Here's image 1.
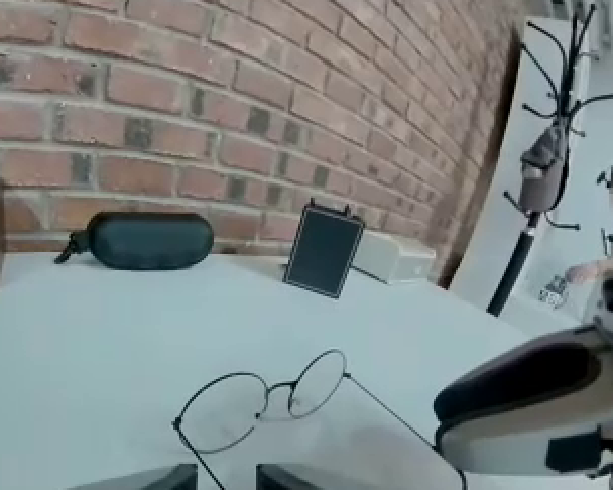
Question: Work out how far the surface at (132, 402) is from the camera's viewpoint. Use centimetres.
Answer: The estimated depth of the surface at (132, 402) from the camera is 15.0 centimetres.

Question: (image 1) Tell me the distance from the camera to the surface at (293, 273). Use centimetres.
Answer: The distance from the camera to the surface at (293, 273) is 45.0 centimetres.

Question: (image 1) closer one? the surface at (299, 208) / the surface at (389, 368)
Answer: From the camera's viewpoint, the closer of the surface at (299, 208) and the surface at (389, 368) is the surface at (389, 368).

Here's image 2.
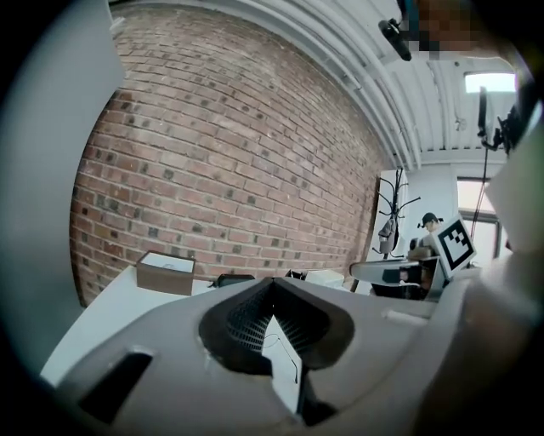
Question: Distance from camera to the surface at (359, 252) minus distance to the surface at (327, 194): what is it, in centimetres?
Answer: How much farther the surface at (359, 252) is than the surface at (327, 194) from the camera: 35.8 centimetres.

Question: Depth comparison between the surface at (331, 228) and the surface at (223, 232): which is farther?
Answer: Looking at the surface at (331, 228) and the surface at (223, 232), the one further back is the surface at (331, 228).

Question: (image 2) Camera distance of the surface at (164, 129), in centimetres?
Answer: Judging by eye, the surface at (164, 129) is 36.8 centimetres from the camera.

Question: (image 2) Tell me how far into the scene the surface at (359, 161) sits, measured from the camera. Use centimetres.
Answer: The range from the camera to the surface at (359, 161) is 103.4 centimetres.

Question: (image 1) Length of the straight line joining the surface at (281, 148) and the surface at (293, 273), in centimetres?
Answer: The segment joining the surface at (281, 148) and the surface at (293, 273) has a length of 24.4 centimetres.

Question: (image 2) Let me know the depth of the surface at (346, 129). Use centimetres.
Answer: From where the picture was taken, the surface at (346, 129) is about 90.6 centimetres away.

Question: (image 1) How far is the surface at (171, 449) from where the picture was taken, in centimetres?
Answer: The estimated depth of the surface at (171, 449) from the camera is 13.1 centimetres.

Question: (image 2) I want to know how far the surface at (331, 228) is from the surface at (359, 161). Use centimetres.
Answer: Straight-line distance, the surface at (331, 228) to the surface at (359, 161): 74.5 centimetres.

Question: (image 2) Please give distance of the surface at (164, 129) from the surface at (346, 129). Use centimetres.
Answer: Straight-line distance, the surface at (164, 129) to the surface at (346, 129): 126.8 centimetres.

